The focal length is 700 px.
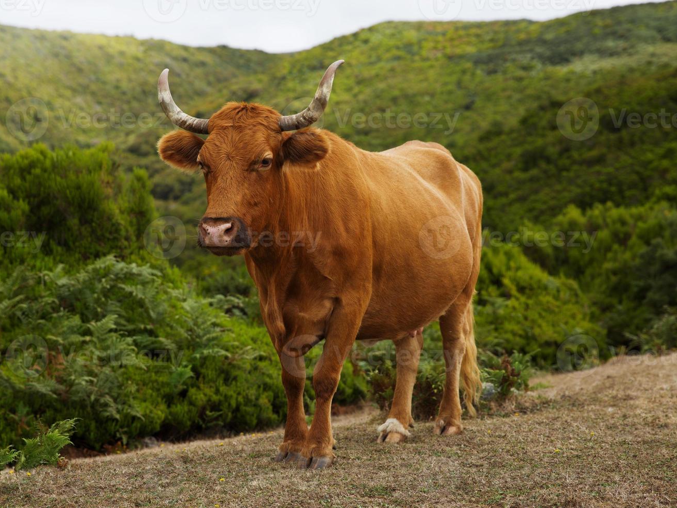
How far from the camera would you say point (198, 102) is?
71.0m

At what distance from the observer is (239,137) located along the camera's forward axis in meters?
4.87

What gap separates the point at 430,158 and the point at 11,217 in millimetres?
6675

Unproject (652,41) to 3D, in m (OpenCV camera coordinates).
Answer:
(27.47, -18.56, 61.35)

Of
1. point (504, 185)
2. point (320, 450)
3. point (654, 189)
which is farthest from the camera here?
point (504, 185)

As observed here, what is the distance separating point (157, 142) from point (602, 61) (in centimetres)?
6096

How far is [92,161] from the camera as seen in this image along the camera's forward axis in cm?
1175

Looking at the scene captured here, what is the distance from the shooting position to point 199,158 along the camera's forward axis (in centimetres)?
491

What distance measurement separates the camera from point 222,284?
1359 cm

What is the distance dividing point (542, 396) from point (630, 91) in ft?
109

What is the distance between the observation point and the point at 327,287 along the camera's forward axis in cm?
528

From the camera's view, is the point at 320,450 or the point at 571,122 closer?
the point at 320,450

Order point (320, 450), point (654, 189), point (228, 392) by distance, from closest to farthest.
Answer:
point (320, 450) → point (228, 392) → point (654, 189)

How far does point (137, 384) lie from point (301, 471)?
3.96 m

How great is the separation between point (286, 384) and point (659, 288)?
13753 millimetres

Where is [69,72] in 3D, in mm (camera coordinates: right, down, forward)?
(-28001, -18820, 72865)

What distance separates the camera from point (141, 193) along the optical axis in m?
12.0

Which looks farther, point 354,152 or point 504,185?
point 504,185

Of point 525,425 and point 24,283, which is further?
point 24,283

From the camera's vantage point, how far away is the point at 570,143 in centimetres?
3391

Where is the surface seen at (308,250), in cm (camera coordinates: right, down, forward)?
(-22, -3, 523)

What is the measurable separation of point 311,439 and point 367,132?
155 feet

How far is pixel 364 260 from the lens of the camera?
5.48 meters
